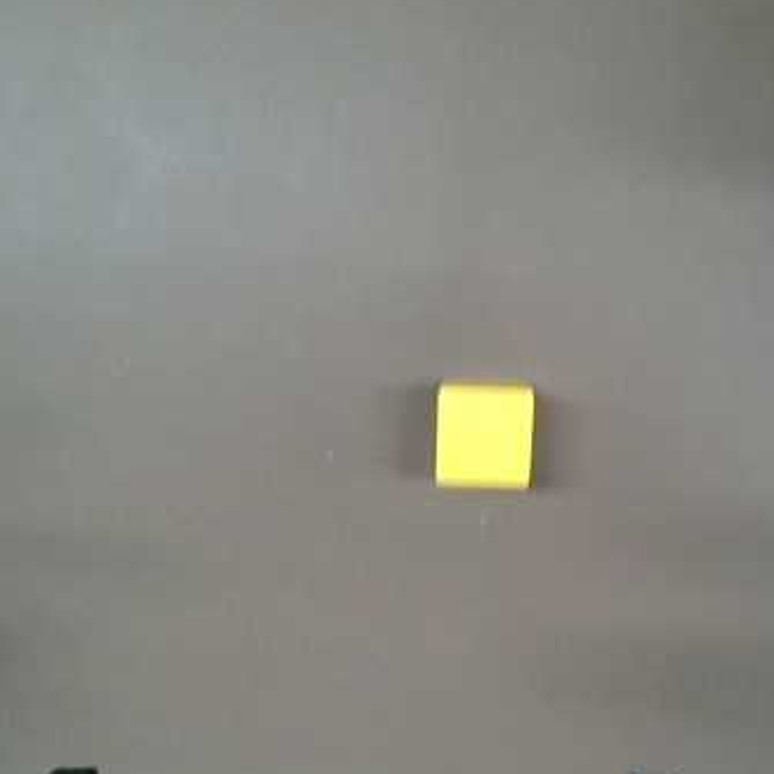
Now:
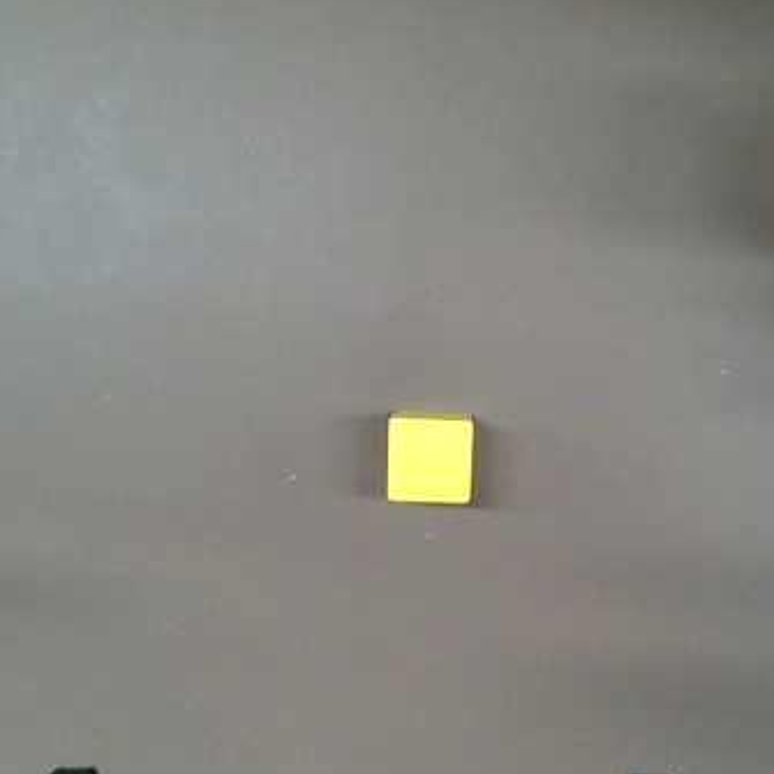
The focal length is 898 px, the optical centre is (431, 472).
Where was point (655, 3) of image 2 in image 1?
out of view
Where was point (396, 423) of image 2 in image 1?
[446, 395]
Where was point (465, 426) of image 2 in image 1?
[524, 397]
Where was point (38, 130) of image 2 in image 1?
[45, 67]
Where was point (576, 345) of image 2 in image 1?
[650, 303]
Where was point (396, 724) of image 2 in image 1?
[445, 724]
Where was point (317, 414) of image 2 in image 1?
[358, 383]
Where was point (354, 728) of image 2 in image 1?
[399, 728]
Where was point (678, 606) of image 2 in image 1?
[761, 597]
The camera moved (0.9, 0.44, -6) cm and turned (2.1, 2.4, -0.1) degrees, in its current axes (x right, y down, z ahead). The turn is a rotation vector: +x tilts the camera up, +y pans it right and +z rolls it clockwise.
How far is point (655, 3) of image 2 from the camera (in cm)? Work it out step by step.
Same point in image 1: out of view, so can't triangulate
Depth by eye ≈ 53.1 cm
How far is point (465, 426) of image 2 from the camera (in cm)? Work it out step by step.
Same point in image 1: (524, 397)
Lens distortion: small
With the camera's turn undone = (524, 397) rotated by (-2.1, -2.4, 0.1) degrees = (486, 430)
Disparity in x = 486 - 465 = 21 px
Pixels from centre = 486 - 431 = 55 px
Depth = (focal length · move right - pixels from centre · move ahead) / disparity = (898 · 0.9 - 55 · (-6)) / 21 = (808.2 - (-330)) / 21 = 1138.2 / 21 = 54.2 cm
